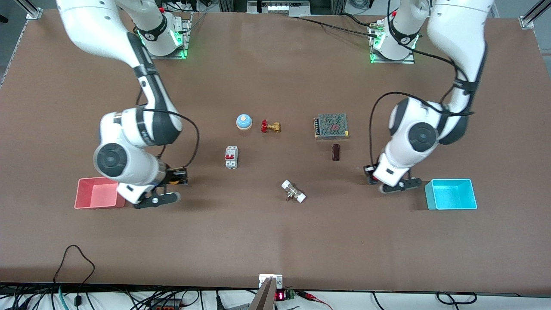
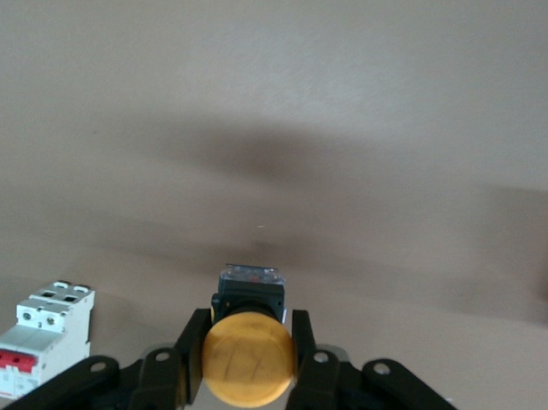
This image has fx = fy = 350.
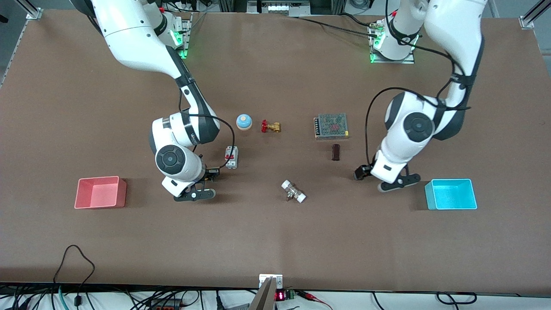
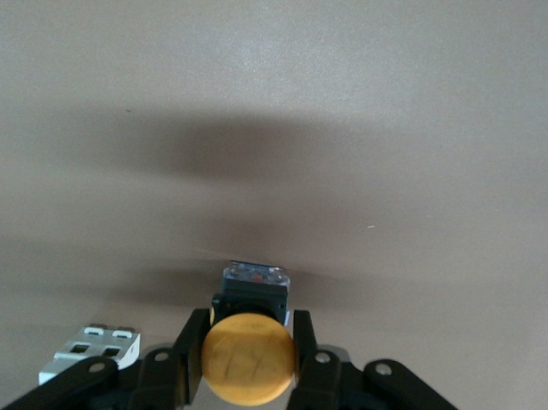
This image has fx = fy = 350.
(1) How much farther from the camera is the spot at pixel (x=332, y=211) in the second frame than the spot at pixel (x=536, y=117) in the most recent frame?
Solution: 8.7 cm
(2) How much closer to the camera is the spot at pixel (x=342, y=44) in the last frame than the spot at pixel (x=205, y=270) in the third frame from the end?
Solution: 11.1 cm
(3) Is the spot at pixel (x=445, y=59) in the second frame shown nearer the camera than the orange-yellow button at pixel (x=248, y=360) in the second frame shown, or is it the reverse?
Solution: the orange-yellow button at pixel (x=248, y=360) in the second frame shown
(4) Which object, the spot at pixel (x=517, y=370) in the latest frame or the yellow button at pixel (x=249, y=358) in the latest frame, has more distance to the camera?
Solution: the spot at pixel (x=517, y=370) in the latest frame
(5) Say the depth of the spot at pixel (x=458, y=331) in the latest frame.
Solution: 21.5 cm
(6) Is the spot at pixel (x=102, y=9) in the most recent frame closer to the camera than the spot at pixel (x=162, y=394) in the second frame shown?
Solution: no
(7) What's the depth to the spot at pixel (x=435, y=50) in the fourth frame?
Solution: 17.4 cm
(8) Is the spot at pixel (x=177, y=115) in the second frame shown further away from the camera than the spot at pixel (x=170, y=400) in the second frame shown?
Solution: yes
